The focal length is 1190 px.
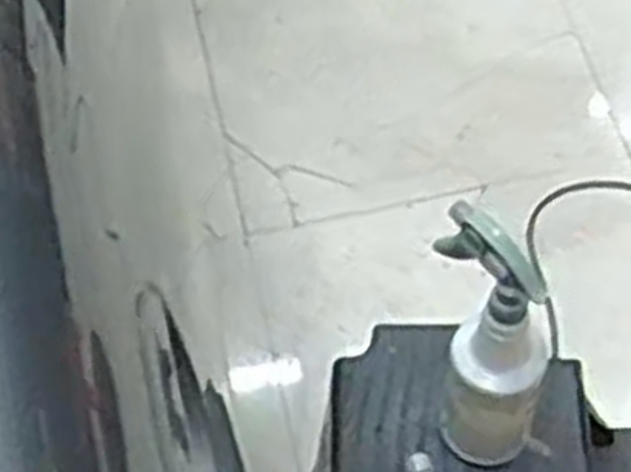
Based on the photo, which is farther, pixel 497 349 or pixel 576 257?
pixel 576 257

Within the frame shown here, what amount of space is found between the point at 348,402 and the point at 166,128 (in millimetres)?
825

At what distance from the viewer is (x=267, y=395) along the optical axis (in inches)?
69.24

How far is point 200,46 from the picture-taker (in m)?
2.096

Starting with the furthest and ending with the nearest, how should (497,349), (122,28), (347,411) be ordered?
(122,28) → (347,411) → (497,349)

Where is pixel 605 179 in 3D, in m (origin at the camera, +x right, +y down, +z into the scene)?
(0.483, -0.094, 1.977)

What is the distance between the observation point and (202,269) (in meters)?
1.797

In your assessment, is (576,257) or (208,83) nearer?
(576,257)

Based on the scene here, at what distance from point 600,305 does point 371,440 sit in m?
0.683

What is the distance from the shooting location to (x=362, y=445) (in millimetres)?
1192

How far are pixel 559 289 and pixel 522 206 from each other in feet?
0.762

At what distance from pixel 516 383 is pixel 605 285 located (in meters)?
0.809

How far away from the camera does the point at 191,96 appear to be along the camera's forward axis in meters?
2.023

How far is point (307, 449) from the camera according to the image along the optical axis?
174.7 centimetres

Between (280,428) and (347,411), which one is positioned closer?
(347,411)

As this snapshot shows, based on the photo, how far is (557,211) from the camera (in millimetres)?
1869

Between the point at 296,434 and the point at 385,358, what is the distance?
0.559 m

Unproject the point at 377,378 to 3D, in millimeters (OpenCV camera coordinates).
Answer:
(64, 147, 1215)

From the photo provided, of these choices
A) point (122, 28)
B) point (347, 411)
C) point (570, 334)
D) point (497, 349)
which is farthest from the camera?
point (122, 28)

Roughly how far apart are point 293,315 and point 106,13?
1.847 feet

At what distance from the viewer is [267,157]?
2.060 meters

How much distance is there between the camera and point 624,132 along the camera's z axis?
2061 mm

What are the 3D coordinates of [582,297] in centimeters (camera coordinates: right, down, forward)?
(40.0, 9.2, 176.6)
